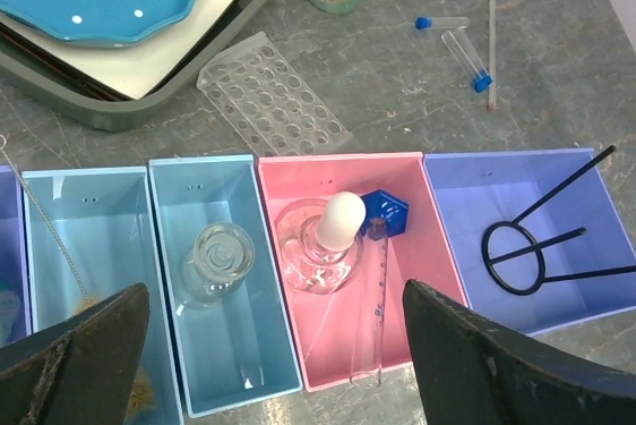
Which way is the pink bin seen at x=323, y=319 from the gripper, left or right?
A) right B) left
A)
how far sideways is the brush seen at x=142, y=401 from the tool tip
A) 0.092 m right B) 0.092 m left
B)
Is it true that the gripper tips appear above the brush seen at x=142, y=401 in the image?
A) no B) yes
B)
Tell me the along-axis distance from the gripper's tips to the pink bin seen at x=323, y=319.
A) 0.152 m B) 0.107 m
B)
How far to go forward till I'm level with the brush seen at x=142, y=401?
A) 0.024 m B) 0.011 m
A)
